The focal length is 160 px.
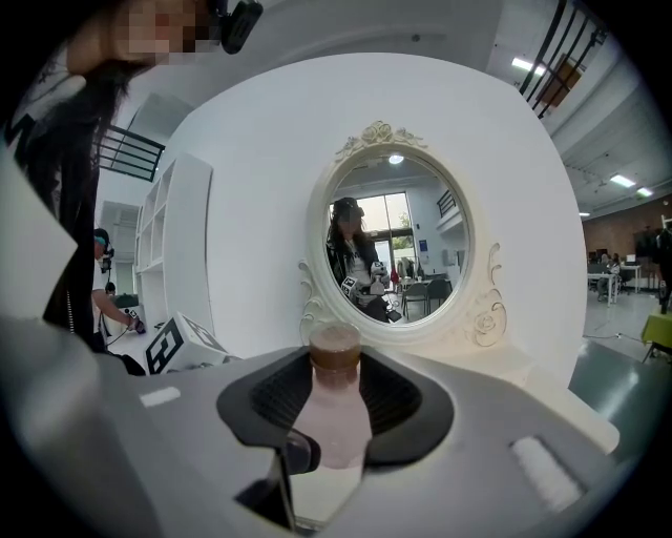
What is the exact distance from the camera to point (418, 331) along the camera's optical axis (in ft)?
1.329

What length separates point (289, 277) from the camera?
22.13 inches

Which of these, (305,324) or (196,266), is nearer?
(305,324)

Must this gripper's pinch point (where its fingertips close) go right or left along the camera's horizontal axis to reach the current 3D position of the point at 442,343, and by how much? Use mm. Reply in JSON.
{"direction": "right", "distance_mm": 317}

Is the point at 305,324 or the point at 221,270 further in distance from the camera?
the point at 221,270

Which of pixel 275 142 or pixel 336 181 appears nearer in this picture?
pixel 336 181

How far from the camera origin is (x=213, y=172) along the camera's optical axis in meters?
0.787

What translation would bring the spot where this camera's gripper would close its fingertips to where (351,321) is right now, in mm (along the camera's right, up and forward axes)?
(51, -103, 348)

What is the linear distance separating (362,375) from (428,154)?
57.4 cm

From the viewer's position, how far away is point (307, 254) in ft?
1.625

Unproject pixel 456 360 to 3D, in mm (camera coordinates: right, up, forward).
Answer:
(344, -266, 352)

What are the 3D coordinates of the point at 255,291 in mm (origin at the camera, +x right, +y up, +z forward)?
(-341, -98, 625)

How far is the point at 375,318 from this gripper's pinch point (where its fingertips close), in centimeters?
40.5

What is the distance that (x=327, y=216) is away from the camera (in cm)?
50.7

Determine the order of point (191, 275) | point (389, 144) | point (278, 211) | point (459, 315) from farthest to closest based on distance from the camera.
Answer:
point (191, 275) > point (278, 211) > point (389, 144) > point (459, 315)

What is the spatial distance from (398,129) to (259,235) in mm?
642

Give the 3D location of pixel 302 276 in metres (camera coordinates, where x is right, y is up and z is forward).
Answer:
(-0.107, -0.027, 0.502)

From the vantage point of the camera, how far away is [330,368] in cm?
9.5

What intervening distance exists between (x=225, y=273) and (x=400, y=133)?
941mm

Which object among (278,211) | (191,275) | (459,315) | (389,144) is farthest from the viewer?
(191,275)

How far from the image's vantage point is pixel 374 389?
8.3cm

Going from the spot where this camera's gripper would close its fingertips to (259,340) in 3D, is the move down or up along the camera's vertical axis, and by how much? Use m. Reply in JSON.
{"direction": "down", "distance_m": 0.265}

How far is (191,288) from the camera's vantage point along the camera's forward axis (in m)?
0.673

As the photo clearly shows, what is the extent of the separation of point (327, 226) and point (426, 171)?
0.375 m

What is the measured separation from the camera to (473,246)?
36.4cm

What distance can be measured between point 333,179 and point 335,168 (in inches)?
1.40

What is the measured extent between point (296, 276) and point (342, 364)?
0.479 meters
